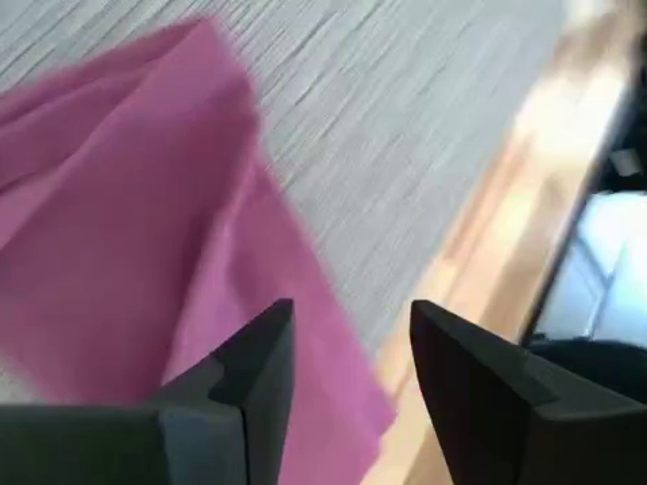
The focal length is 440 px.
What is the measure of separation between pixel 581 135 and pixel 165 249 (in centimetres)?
32.9

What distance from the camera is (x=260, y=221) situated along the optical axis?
0.192m

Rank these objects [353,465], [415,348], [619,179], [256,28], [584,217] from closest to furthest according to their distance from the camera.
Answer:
[415,348]
[256,28]
[353,465]
[584,217]
[619,179]

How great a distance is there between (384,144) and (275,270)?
0.089 metres

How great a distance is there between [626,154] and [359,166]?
454 millimetres

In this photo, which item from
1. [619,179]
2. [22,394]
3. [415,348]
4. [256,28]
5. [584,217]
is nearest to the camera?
[415,348]

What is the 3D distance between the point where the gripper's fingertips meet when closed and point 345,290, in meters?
0.114

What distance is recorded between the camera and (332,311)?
21.9cm

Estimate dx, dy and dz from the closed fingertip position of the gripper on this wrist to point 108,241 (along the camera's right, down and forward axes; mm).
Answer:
(-87, -20, 48)

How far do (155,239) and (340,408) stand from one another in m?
0.130

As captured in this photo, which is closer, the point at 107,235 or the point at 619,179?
the point at 107,235

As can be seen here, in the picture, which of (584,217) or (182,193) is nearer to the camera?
(182,193)

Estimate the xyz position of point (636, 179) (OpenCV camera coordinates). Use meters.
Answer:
(0.386, -0.077, 0.536)

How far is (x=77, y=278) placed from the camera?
153 millimetres

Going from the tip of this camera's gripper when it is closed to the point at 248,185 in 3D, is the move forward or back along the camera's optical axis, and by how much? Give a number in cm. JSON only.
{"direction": "forward", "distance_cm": 7.6}

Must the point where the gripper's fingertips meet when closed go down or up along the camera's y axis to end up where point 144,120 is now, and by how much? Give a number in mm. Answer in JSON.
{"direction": "up", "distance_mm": 65}

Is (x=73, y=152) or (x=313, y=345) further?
(x=313, y=345)

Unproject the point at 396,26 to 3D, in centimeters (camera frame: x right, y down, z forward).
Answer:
(3.8, -11.2, 22.5)

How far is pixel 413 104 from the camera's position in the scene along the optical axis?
0.237m

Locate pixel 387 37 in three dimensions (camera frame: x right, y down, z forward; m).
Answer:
(0.033, -0.105, 0.222)

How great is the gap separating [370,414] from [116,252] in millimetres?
158

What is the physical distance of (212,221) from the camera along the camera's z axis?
17.7 centimetres

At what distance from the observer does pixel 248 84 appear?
0.182 meters

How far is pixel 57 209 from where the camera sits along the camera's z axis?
0.482 feet

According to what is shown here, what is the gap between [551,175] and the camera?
325mm

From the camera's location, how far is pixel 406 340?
0.825 feet

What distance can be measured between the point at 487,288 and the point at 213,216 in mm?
197
